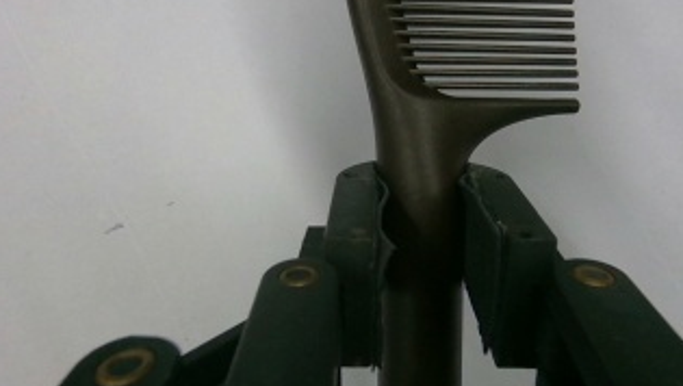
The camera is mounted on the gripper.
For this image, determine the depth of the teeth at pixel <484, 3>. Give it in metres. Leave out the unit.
0.089
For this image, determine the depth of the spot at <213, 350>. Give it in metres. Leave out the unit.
0.068
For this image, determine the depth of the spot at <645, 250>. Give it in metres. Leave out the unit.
0.145
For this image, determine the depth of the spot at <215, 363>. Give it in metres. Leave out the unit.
0.068
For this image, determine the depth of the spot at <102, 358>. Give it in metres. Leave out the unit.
0.061
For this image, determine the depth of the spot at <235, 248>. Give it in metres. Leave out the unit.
0.155
